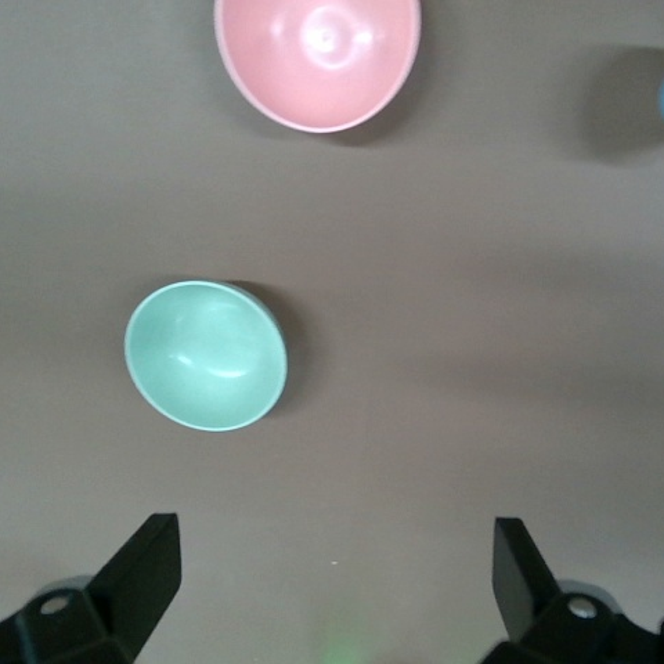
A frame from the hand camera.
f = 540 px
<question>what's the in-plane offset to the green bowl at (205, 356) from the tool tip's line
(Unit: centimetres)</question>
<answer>left by 14.5 centimetres and up by 0.1 centimetres</answer>
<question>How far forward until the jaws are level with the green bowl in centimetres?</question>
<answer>33.5 centimetres</answer>
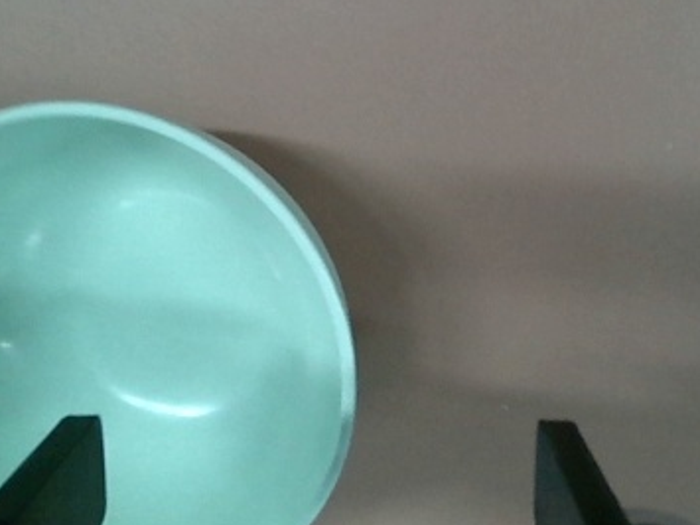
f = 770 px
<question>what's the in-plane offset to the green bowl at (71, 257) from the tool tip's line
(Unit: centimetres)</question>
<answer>left by 8.4 centimetres and up by 2.1 centimetres</answer>
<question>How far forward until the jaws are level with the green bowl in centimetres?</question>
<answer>7.8 centimetres</answer>
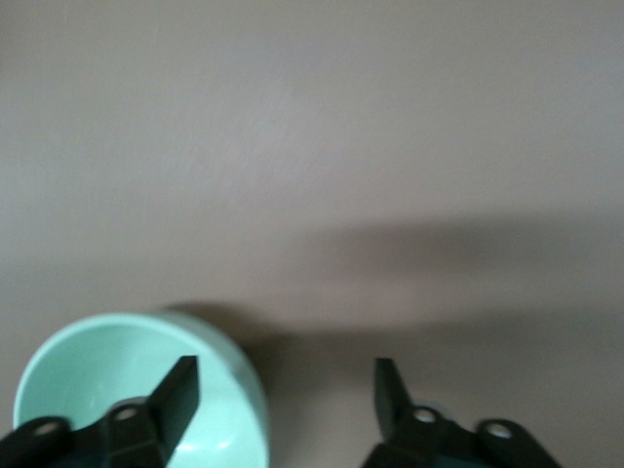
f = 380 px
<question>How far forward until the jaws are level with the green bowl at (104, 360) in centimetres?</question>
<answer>5.6 centimetres</answer>
